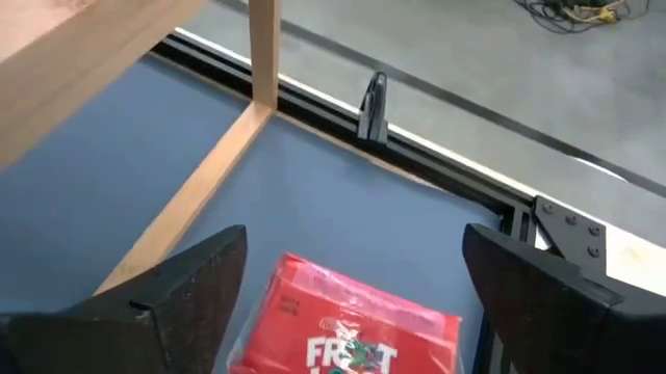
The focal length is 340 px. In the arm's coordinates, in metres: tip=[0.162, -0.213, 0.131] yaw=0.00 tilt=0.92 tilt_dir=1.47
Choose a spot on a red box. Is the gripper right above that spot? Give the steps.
Red box: pixel (349, 331)
Where the gripper would land: (318, 320)
Offset right in the image ≈ -0.001 m
Offset up in the image ≈ -0.024 m
Image right, in the arm's axes = (cos(yaw), sin(yaw)) = (cos(0.00), sin(0.00)) = (1.000, 0.000)
Image up, in the arm's axes = (-sin(yaw), cos(yaw)) = (0.000, 1.000)
Move = offset right * image right + offset up * image up = -0.001 * (1.000, 0.000) + (-0.024) * (0.000, 1.000) = (-0.001, -0.024) m
Goal = tip + move = (0.162, -0.213) + (-0.001, -0.024) = (0.161, -0.237) m
Length of the move = sqrt((-0.001)^2 + (-0.024)^2) = 0.024 m
Lined up (within 0.02 m)? 0.024 >= 0.02, so no
